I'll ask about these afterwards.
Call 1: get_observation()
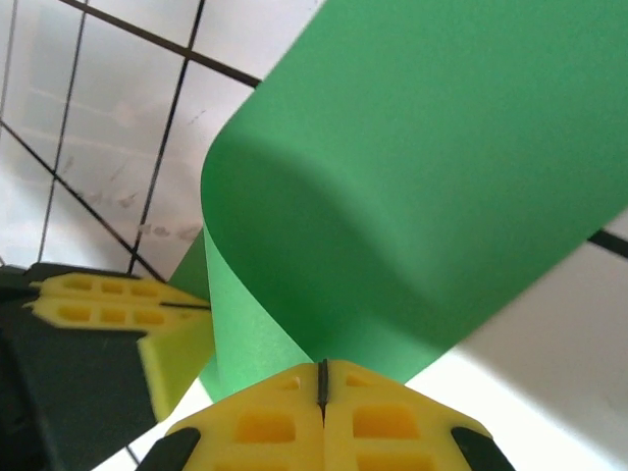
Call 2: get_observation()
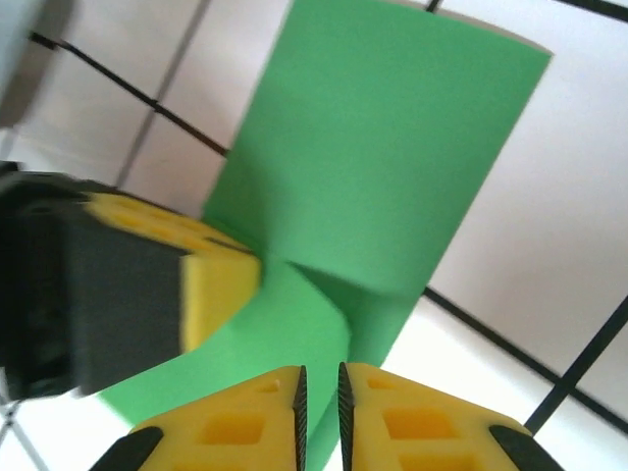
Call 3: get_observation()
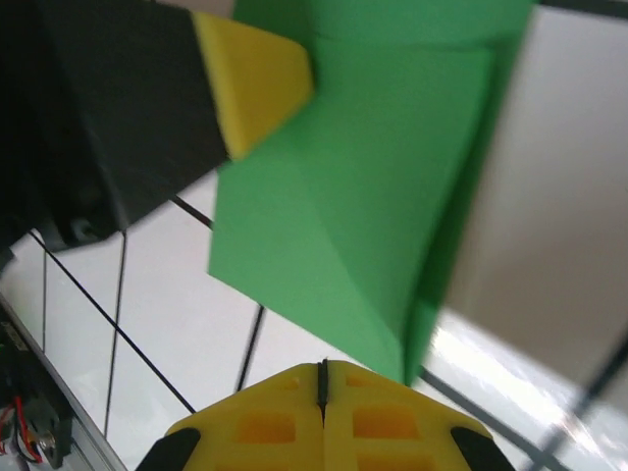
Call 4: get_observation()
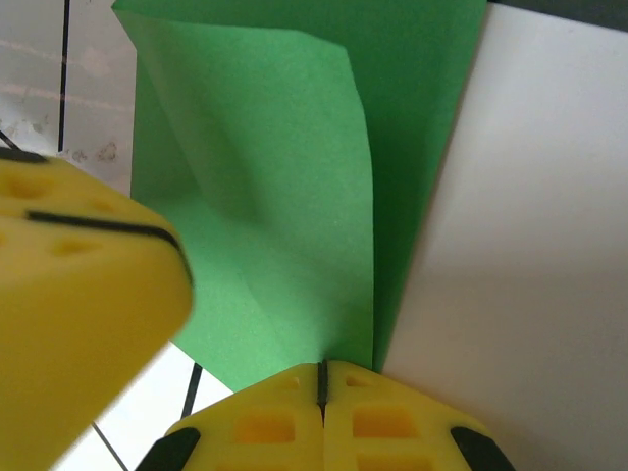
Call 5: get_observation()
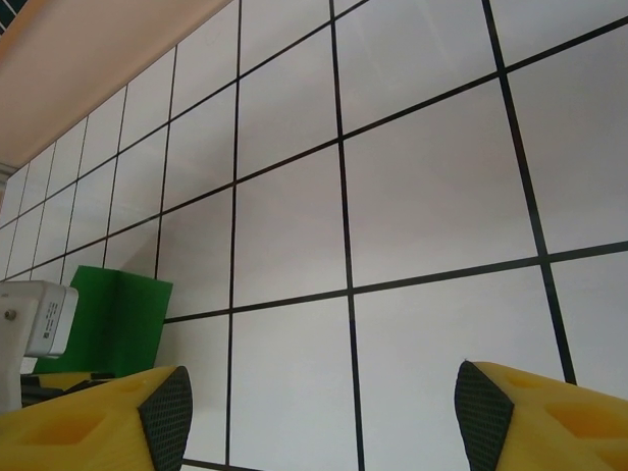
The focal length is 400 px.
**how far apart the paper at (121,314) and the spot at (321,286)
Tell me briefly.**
Looks like 0.187 m.

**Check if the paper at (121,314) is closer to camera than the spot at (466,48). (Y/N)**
N

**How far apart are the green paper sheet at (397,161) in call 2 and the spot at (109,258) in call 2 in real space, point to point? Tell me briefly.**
Just about 0.098 m.

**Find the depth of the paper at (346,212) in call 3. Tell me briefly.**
About 0.128 m.

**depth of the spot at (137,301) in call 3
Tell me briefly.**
0.219 m or so.

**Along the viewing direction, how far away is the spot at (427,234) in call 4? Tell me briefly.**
0.075 m.

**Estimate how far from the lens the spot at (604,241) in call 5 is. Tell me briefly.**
The depth is 0.164 m.

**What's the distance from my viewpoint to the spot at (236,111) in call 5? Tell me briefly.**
Roughly 0.341 m.

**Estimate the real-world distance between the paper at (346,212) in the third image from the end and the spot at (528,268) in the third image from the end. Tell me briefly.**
Around 0.054 m.

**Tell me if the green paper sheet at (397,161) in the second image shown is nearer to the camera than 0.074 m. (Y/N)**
N

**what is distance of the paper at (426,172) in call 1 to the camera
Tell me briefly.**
That's 0.114 m.

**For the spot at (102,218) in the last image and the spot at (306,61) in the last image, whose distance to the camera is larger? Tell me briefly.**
The spot at (102,218) in the last image, by depth.

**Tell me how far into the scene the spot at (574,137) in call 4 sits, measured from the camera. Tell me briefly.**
That's 0.059 m.

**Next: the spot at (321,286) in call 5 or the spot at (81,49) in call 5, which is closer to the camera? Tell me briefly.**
I'd say the spot at (321,286) in call 5.

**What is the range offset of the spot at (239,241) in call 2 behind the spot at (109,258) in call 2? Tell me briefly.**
The spot at (239,241) in call 2 is 0.053 m farther back.

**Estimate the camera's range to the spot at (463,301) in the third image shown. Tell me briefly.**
Somewhere near 0.110 m.

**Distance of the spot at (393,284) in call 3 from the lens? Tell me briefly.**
The spot at (393,284) in call 3 sits about 0.122 m away.

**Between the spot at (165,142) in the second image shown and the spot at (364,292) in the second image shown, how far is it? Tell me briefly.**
I get 0.118 m.

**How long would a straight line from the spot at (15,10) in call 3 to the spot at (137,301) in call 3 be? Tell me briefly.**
They're about 0.160 m apart.

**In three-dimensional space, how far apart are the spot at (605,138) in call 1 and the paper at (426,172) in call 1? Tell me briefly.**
My estimate is 0.042 m.

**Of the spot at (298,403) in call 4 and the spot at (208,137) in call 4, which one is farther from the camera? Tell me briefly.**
That's the spot at (208,137) in call 4.

